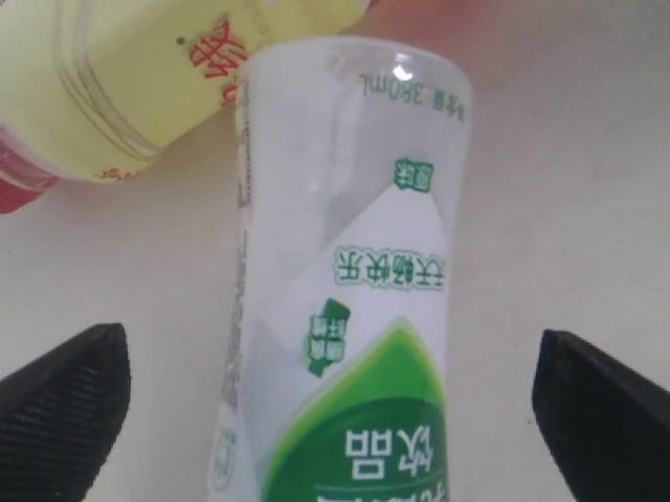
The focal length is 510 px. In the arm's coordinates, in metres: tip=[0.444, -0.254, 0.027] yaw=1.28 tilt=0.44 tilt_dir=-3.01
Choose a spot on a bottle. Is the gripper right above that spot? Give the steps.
Bottle: at (333, 408)
Where the gripper would land: (340, 364)
Error right in the picture ≈ 0.000 m
Error up in the picture ≈ -0.007 m
Picture right, in the arm's axes = (cos(yaw), sin(yaw)) = (cos(1.28), sin(1.28)) = (0.287, 0.958)
Picture up, in the arm's axes = (-sin(yaw), cos(yaw)) = (-0.958, 0.287)
Move = error right * picture right + error up * picture up = 0.000 * (0.287, 0.958) + (-0.007) * (-0.958, 0.287) = (0.007, -0.002) m
Goal = tip + move = (0.444, -0.254) + (0.007, -0.002) = (0.451, -0.256) m
Length of the move = sqrt(0.007^2 + (-0.002)^2) = 0.007 m
Lined up (within 0.02 m)? 0.007 < 0.02, so yes
